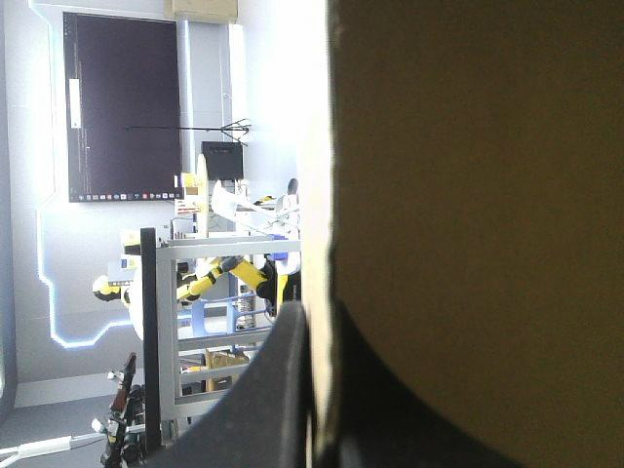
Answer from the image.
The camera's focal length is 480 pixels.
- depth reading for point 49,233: 4.53 m
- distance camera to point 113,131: 4.59 m
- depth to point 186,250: 1.33 m
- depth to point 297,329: 0.10 m
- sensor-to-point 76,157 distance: 4.53 m
